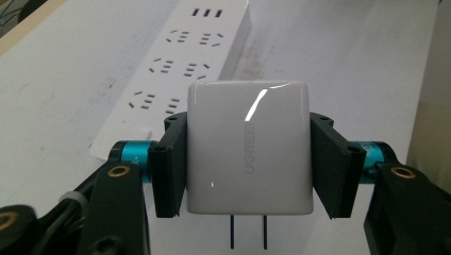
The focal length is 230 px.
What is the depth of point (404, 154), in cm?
17.9
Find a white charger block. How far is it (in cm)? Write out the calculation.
Position in the image: (249, 165)
Opposite edges: (249, 81), (249, 214)
Apparent size = 214 - 81 = 133 px
Actual size: about 5.4 cm
Depth = focal length * actual size / apparent size = 230 * 5.4 / 133 = 9.3 cm
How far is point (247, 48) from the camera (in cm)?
26.1
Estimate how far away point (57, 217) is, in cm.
6.2
